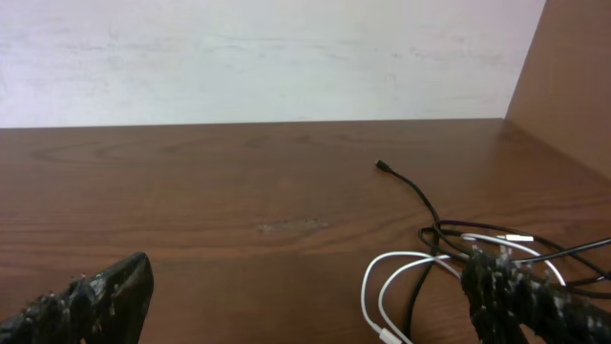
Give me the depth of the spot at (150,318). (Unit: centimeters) That's 25.9 cm.
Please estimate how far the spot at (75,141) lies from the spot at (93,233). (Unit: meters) ~0.262 m
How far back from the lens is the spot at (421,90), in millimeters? Somewhere near 624 mm.
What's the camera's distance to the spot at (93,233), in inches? I'd estimate 13.3 in.
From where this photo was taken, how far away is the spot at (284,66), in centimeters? The camera is 56.4 cm from the spot at (284,66).
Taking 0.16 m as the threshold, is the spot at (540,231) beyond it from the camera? yes
